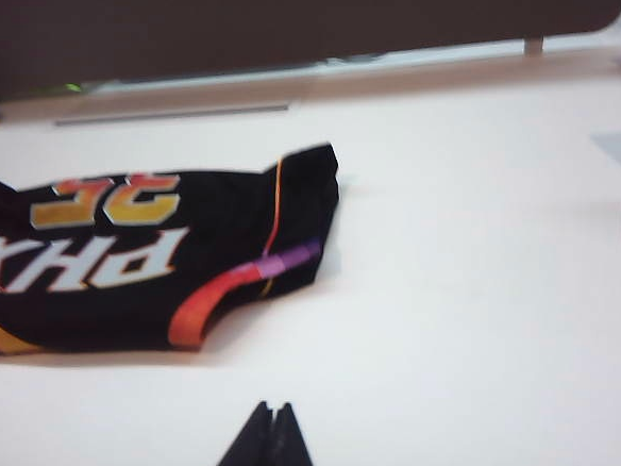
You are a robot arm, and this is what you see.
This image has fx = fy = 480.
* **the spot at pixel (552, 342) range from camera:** 271 millimetres
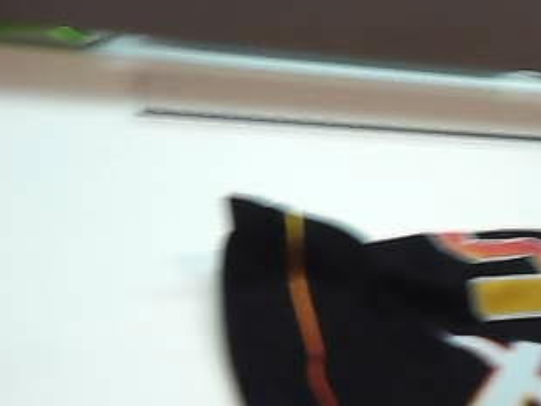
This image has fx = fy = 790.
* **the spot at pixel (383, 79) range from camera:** 772 millimetres
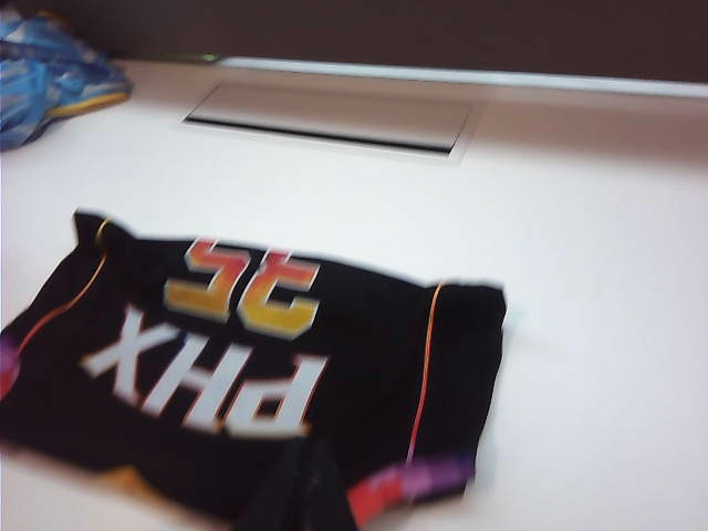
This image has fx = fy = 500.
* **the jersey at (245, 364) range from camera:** 404 millimetres
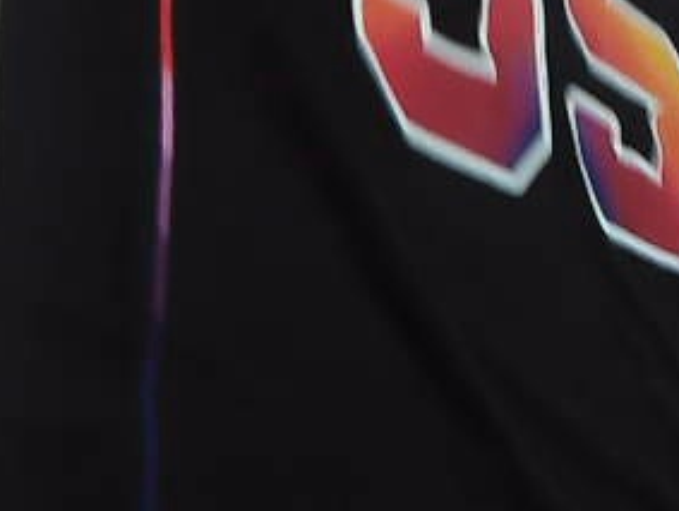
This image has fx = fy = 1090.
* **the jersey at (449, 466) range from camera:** 293 millimetres
